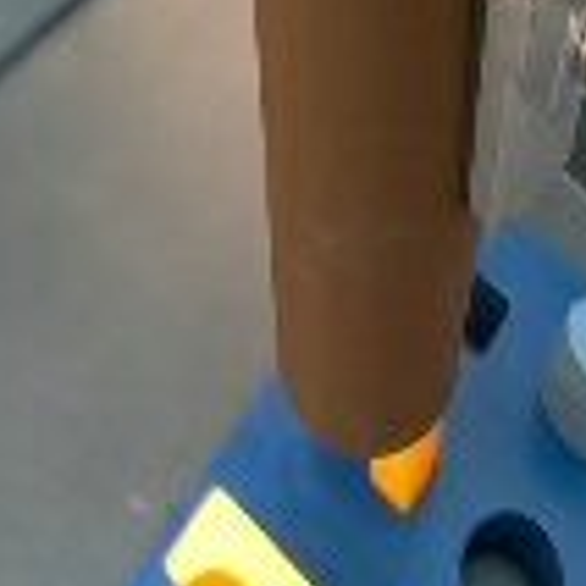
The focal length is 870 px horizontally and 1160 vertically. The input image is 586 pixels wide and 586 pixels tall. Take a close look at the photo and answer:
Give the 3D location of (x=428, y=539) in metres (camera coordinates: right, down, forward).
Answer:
(0.058, 0.077, 0.363)

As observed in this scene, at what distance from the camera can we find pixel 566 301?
1.302 ft

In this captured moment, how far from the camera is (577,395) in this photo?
34.4 cm

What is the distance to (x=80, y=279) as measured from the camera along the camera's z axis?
474 millimetres

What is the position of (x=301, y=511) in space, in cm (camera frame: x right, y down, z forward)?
(0.4, 6.9, 37.1)

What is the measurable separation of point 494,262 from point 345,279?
273 millimetres

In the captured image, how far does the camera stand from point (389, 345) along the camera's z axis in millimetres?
159

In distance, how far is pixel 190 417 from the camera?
44.2 cm

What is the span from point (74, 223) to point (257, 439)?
0.166m

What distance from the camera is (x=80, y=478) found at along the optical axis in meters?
0.434

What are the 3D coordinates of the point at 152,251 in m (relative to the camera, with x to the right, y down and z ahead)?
(-0.075, -0.017, 0.477)

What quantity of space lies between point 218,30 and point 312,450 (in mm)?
235

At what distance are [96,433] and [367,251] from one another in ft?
1.065

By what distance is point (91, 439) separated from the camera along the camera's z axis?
17.35 inches

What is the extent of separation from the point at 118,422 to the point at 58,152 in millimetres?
133

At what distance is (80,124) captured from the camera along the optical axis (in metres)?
0.509

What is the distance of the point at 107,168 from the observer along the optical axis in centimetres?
49.8
